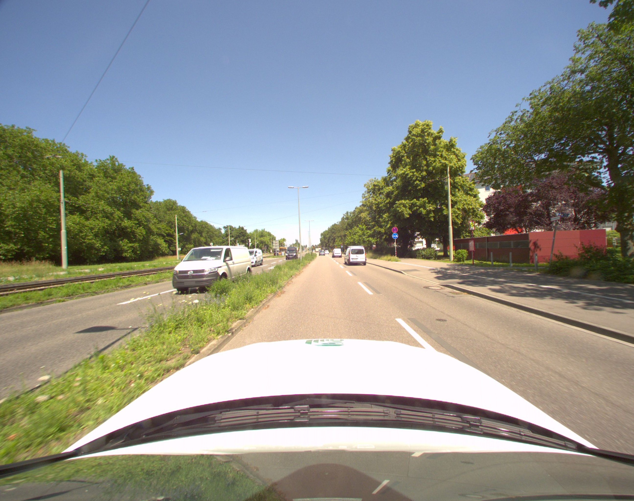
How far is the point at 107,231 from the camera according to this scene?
161ft

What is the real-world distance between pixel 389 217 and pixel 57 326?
28.8 metres

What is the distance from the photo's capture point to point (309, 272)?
52.2ft

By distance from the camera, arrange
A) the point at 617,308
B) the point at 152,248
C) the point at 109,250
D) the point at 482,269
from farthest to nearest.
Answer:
the point at 152,248 > the point at 109,250 > the point at 482,269 > the point at 617,308

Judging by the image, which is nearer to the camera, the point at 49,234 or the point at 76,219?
the point at 49,234

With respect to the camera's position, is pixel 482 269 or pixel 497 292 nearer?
pixel 497 292

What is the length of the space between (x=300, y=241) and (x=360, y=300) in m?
20.6

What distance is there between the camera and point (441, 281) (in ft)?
34.8

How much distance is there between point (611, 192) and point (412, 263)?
11.9m

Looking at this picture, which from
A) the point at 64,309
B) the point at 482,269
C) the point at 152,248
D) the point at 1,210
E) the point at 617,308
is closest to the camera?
the point at 617,308

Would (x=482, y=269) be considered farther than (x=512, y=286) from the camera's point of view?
Yes

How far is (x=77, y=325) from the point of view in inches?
213

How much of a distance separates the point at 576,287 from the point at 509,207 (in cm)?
3047

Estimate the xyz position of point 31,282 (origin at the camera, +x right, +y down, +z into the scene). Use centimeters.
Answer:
(-1785, 204, 1462)

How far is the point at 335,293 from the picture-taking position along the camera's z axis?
26.5 ft

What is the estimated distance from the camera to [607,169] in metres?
10.5

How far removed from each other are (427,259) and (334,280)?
17165 mm

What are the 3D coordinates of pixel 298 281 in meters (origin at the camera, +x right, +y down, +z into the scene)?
(-1.15, 1.55, 11.64)

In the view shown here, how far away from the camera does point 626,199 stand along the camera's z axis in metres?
8.91

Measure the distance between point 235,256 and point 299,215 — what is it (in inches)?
656

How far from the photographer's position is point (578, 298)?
615 cm

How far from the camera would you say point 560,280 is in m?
8.67

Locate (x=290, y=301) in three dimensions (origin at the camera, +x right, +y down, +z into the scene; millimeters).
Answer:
(-927, 1528, 7015)
